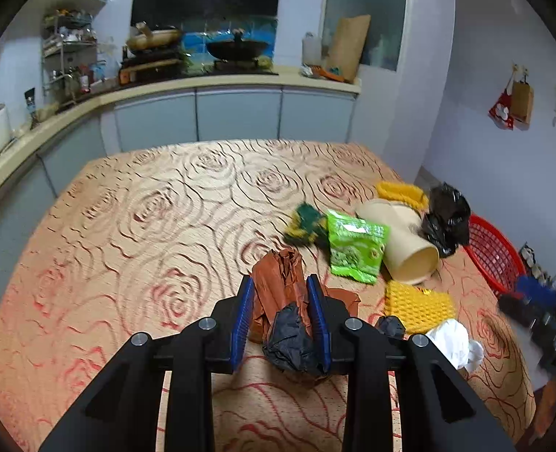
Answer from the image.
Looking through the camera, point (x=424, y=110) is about 74.8 cm away.
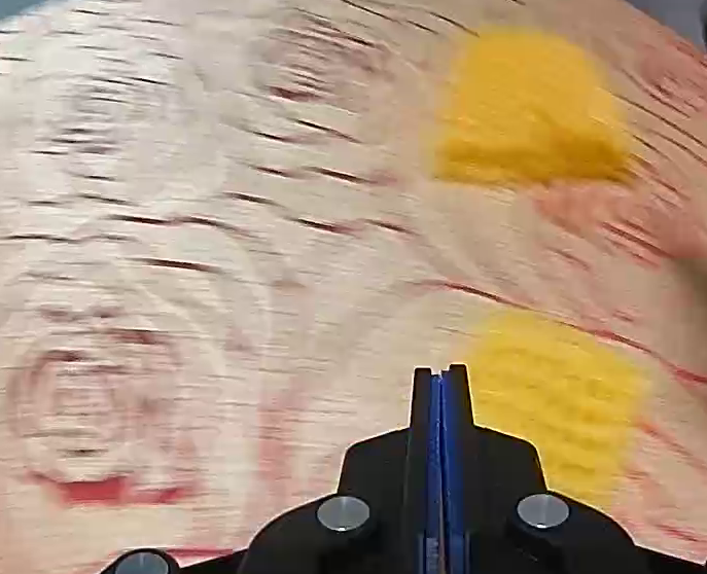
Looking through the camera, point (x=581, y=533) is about 7.5 cm away.
